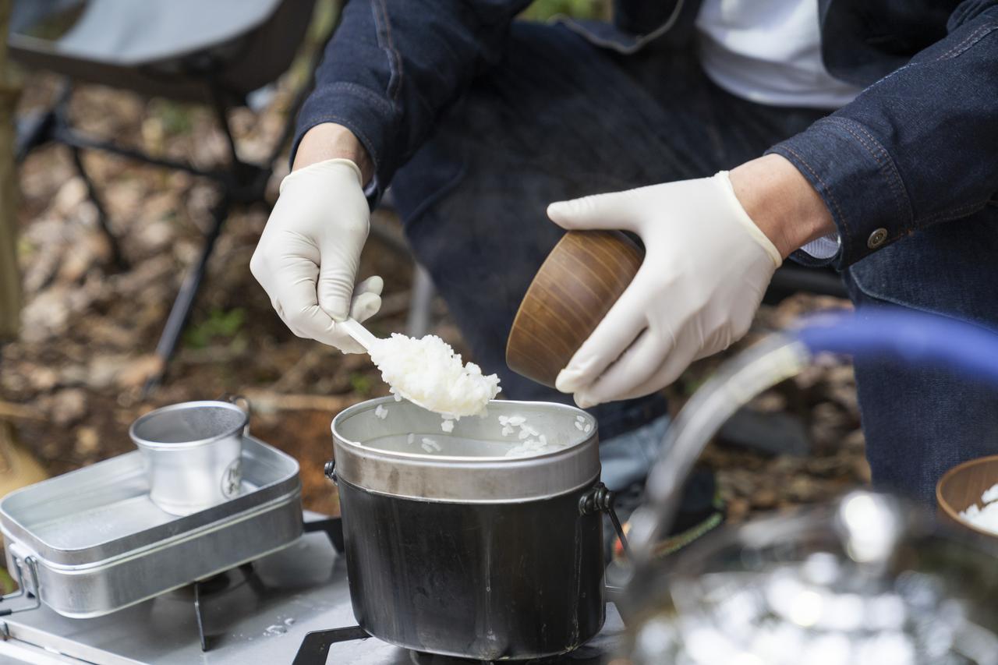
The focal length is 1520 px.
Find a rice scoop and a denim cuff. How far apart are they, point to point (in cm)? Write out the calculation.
Rice scoop: at (433, 374), depth ≈ 94.4 cm
Denim cuff: at (852, 185), depth ≈ 94.8 cm
Gap in the image plane ≈ 28.6 cm
Depth gap = 94.8 - 94.4 = 0.4 cm
Straight-line distance = √(gap in the image plane² + depth gap²) = √(28.6² + 0.4²) = 28.6 cm
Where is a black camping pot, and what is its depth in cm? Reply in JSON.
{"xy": [472, 527], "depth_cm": 89.1}
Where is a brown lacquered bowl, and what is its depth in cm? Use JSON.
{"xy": [570, 301], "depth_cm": 93.3}
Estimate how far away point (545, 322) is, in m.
0.94
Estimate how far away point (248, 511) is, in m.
1.04
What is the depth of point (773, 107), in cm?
125.2
